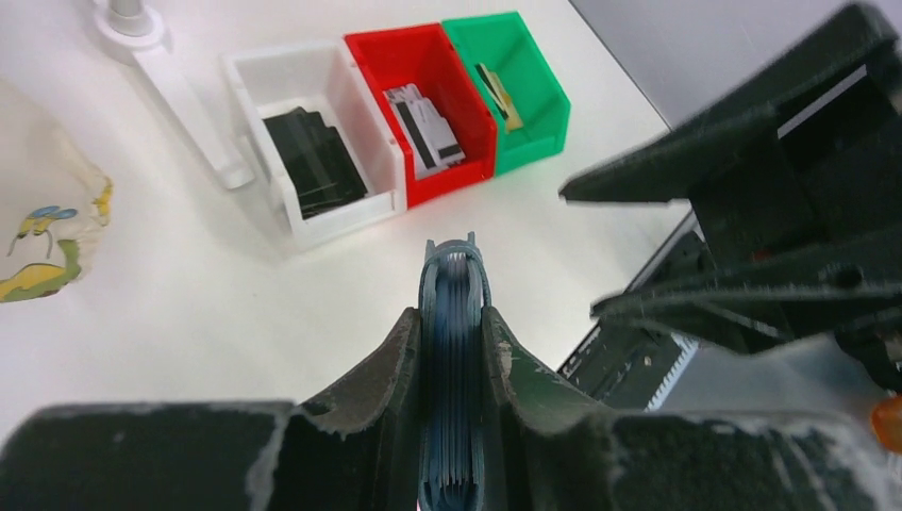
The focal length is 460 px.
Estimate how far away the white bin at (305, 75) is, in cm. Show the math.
Actual span ≈ 18.5 cm
Edges: (290, 46), (354, 229)
Span in the image = √((354 − 290)² + (229 − 46)²) = 194 px
Distance = focal length × actual span / span in the image = 460 × 18.5 / 194 = 43.9 cm
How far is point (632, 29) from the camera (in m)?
0.789
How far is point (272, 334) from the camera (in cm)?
42.2
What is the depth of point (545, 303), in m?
0.555
